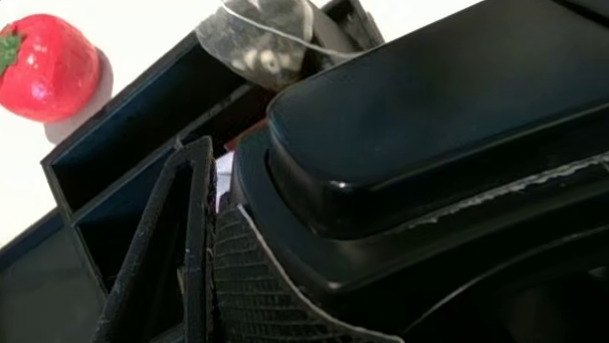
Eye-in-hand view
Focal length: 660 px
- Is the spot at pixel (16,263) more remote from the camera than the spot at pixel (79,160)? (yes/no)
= yes
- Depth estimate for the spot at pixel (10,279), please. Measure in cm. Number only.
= 46.8
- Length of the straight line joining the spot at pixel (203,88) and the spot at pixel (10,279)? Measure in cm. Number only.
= 25.8
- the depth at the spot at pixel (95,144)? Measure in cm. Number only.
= 33.8
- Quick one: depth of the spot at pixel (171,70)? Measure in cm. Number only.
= 31.5
